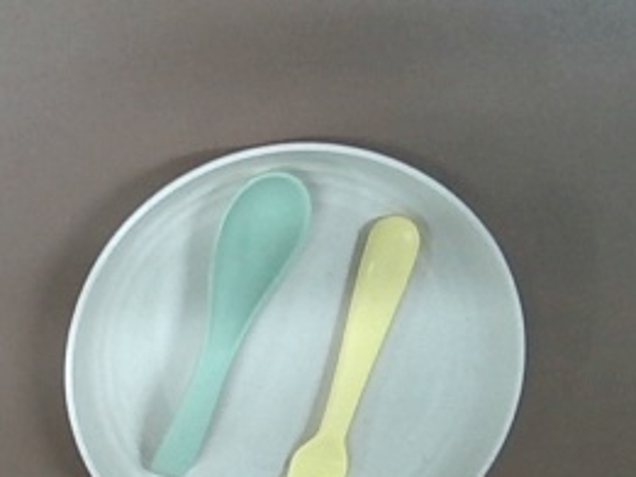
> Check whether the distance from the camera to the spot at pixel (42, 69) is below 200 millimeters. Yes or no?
no
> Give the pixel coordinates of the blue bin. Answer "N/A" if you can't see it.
N/A
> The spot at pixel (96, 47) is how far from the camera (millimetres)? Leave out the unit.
382
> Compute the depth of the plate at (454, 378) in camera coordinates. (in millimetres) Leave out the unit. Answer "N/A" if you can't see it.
442
